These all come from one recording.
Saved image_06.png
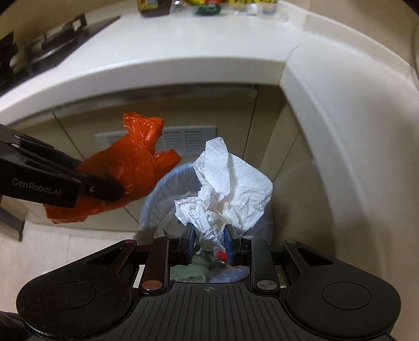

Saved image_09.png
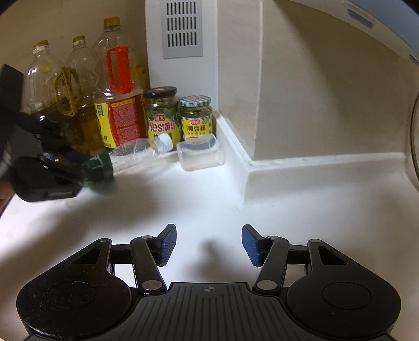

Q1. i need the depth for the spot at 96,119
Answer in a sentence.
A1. The spot at 96,119 has a depth from the camera of 364 millimeters.

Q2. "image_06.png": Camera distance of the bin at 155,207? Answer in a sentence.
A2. The scene depth at the bin at 155,207 is 370 millimeters.

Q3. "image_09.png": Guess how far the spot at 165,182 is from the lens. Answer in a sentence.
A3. The spot at 165,182 appears at a camera distance of 308 millimeters.

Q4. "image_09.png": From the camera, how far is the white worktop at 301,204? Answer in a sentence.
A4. Along the camera's viewing axis, the white worktop at 301,204 is 256 millimeters out.

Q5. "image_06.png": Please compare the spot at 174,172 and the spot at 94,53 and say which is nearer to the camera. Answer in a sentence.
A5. Of the spot at 174,172 and the spot at 94,53, the lower depth value goes to the spot at 94,53.

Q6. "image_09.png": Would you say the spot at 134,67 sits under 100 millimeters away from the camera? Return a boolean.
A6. false

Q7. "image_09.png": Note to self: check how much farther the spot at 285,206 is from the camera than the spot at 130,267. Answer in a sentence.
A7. Along the optical axis, the spot at 285,206 is offset behind the spot at 130,267 by 76 millimeters.

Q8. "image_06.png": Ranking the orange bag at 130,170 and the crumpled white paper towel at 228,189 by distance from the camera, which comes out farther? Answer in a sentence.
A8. As for the orange bag at 130,170 and the crumpled white paper towel at 228,189, the farther away is the orange bag.

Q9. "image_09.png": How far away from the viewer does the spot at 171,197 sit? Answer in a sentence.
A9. The estimated depth of the spot at 171,197 from the camera is 280 millimeters.

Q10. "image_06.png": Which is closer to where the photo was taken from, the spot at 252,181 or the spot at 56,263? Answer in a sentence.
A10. From the camera's viewpoint, the closer of the spot at 252,181 and the spot at 56,263 is the spot at 252,181.

